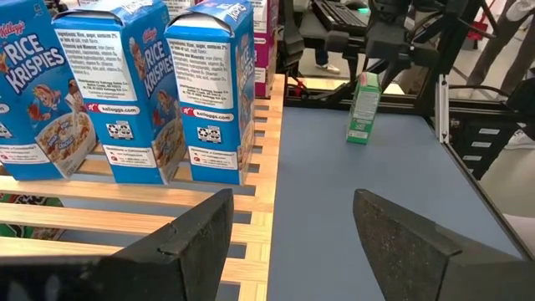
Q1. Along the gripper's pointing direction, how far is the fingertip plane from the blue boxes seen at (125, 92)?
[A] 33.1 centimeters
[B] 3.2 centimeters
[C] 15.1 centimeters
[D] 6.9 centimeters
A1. [D]

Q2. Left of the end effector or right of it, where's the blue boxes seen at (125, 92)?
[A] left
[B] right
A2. [A]

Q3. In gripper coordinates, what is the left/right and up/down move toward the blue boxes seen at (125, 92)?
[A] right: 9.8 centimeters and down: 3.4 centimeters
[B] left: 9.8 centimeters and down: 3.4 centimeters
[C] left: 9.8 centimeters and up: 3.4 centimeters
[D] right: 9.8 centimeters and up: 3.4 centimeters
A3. [C]

